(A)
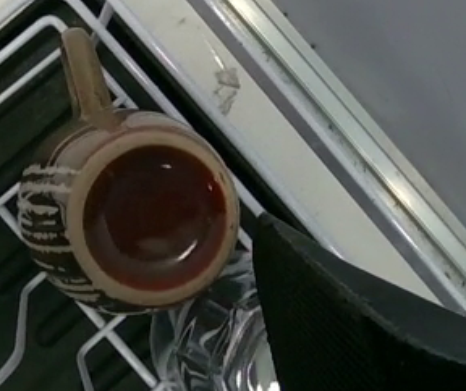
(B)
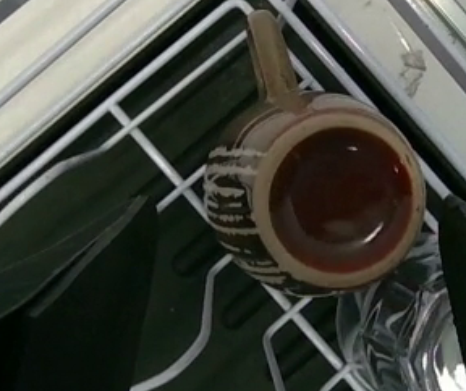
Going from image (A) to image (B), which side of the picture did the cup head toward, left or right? Right.
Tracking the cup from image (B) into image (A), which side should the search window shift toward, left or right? Left.
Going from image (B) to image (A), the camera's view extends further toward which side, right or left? Right.
